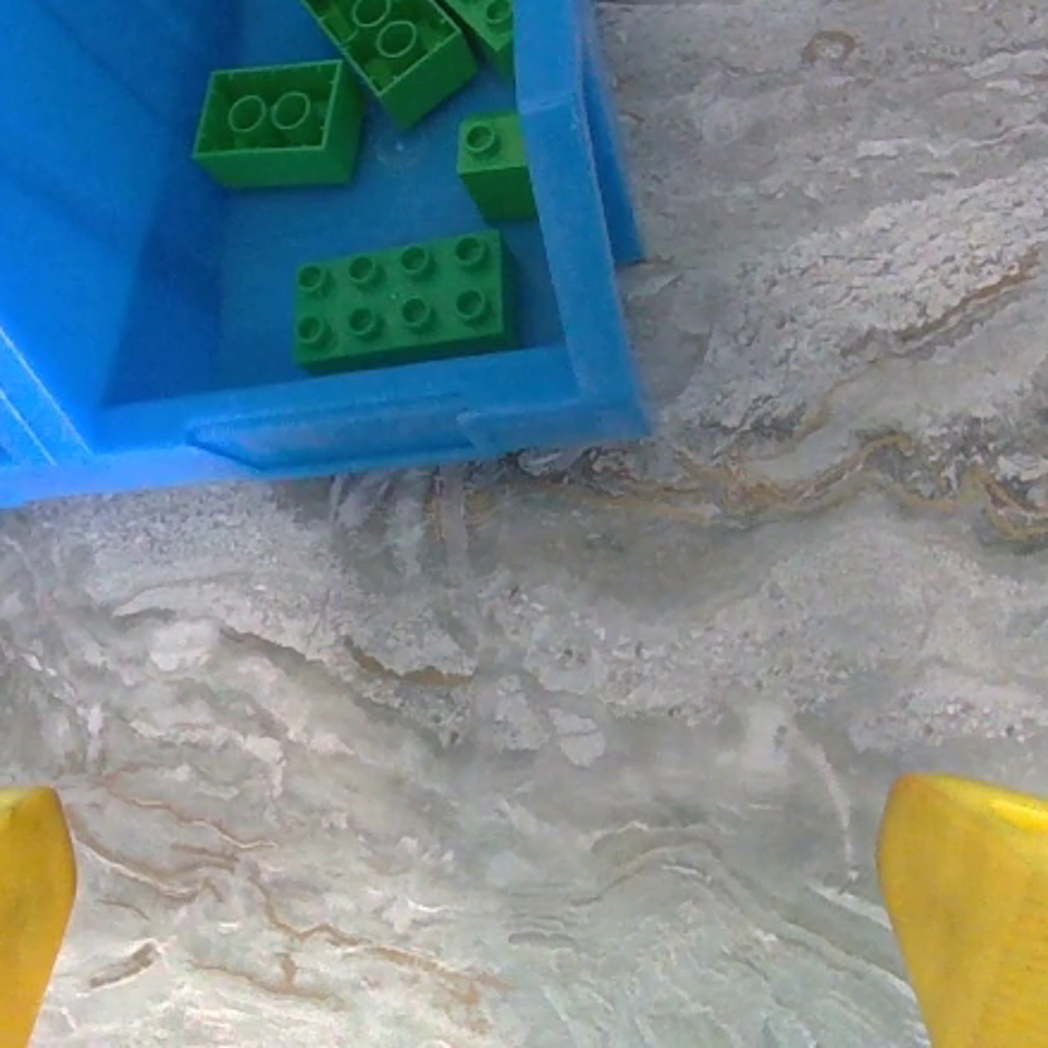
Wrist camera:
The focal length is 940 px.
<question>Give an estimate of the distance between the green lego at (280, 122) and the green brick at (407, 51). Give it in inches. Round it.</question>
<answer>approx. 2 inches</answer>
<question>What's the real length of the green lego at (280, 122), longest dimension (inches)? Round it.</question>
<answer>approx. 2 inches</answer>
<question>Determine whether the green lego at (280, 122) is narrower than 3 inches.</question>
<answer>yes</answer>
